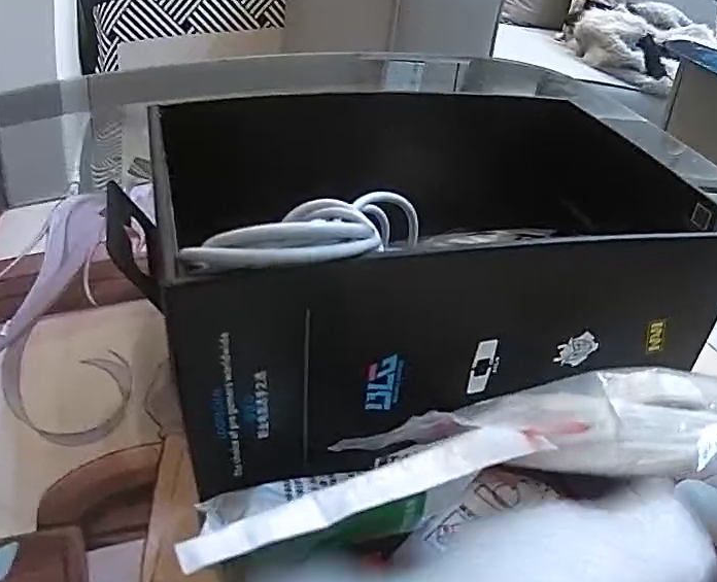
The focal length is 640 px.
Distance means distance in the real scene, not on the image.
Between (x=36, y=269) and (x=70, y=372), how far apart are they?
78mm

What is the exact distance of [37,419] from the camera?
0.19m

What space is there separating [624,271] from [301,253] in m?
0.09

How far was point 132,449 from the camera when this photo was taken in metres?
0.18

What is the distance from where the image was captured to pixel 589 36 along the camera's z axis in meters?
1.14

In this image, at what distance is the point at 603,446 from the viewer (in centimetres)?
13.3

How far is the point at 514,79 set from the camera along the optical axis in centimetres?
60.4

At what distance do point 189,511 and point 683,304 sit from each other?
6.43 inches

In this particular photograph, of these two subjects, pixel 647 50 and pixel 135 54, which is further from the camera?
pixel 135 54

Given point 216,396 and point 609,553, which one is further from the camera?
point 216,396

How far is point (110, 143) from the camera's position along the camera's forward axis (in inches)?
15.36

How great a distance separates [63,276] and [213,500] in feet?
0.47

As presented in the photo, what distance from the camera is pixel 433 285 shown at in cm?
14.6

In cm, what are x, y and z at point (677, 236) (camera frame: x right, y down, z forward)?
(9.0, -1.9, 16.4)

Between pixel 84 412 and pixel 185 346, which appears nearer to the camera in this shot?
pixel 185 346

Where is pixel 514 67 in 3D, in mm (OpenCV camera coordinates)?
(159, -247, 642)

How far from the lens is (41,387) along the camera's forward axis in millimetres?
200

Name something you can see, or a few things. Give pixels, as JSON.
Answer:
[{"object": "coiled white cable", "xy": [310, 231]}]
